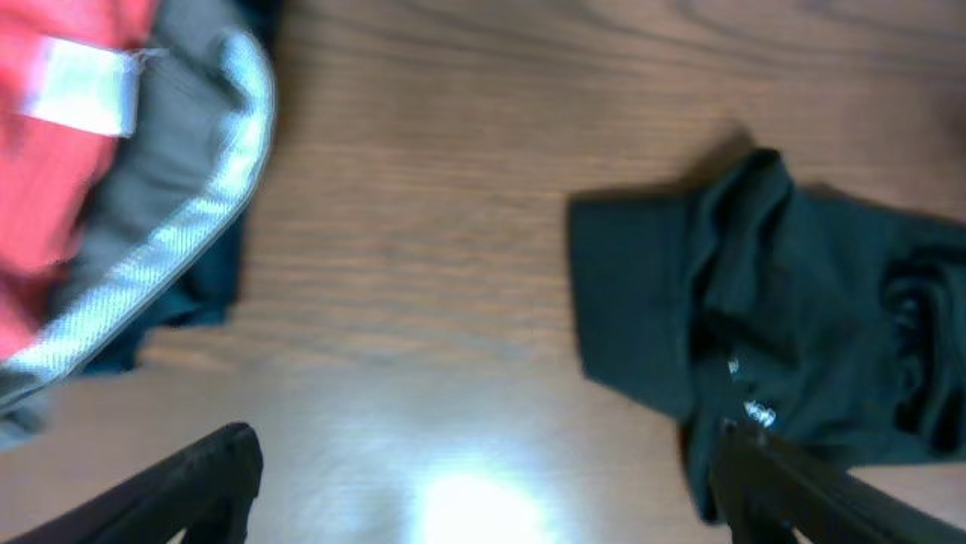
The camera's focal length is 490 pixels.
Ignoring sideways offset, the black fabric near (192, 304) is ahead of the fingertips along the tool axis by 6.4 inches.
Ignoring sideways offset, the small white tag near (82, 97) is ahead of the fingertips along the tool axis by 5.3 inches.
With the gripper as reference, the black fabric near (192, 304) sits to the left.
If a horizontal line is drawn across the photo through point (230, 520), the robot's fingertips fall above it.
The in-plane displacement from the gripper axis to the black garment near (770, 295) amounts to 7.1 inches right and 3.0 inches down.
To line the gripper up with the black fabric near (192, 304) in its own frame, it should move 6.4 inches left and 2.4 inches down.
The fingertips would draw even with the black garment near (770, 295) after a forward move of 7.9 inches.
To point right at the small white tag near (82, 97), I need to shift 6.4 inches left and 1.9 inches up.
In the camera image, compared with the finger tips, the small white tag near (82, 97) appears higher.
